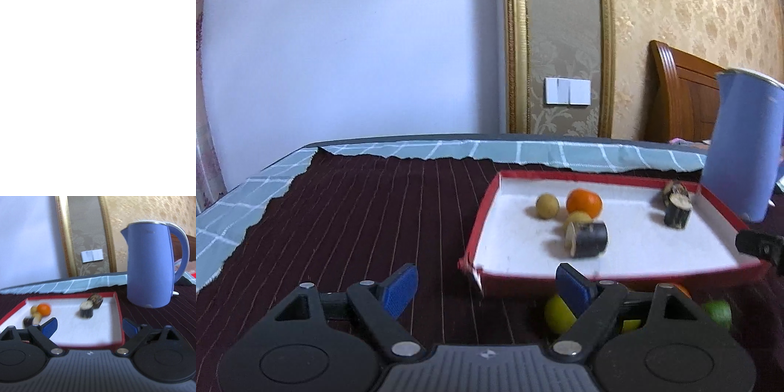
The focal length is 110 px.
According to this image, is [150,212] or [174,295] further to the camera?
[150,212]

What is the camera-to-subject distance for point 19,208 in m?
0.619

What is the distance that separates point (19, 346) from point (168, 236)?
0.343 meters

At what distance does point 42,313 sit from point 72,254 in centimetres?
65.4

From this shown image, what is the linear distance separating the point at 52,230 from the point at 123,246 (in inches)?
25.88

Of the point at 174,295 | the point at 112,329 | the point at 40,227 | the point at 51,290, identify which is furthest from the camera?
the point at 40,227

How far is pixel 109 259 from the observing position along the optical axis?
0.928m

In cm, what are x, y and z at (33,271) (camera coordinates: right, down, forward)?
(-58.8, -20.7, 89.4)

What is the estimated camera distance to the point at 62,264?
3.059ft

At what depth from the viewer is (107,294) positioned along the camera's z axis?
1.077 feet

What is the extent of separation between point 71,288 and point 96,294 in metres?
0.222

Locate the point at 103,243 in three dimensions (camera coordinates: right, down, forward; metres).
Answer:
(0.054, -0.420, 0.866)

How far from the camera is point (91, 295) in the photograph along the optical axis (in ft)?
1.036

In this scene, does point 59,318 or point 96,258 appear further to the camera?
point 96,258

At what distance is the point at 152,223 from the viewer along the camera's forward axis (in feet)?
0.680

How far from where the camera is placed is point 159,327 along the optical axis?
0.211 metres

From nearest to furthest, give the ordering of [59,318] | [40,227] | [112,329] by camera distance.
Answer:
[112,329], [59,318], [40,227]

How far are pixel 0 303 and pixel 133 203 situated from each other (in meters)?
1.363

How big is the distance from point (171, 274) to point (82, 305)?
0.848ft

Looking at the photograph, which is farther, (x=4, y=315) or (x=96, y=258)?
(x=96, y=258)

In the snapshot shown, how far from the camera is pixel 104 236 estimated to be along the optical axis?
2.776 ft

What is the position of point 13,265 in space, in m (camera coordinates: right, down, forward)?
(-0.799, -0.275, 0.815)

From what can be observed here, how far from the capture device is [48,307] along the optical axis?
0.298 metres
